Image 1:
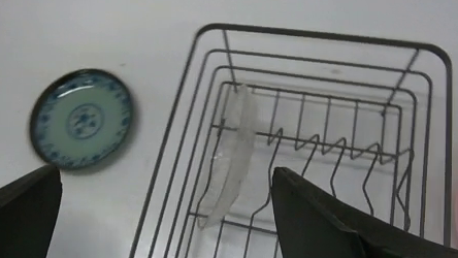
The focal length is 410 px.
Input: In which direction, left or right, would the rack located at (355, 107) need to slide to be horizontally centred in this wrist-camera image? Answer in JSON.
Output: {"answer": "left"}
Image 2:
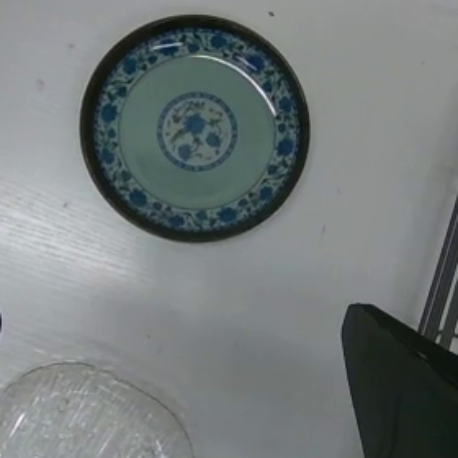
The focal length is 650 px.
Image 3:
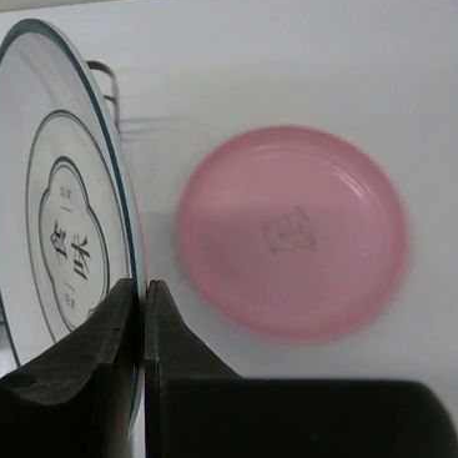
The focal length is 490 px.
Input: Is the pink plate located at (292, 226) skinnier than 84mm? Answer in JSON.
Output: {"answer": false}
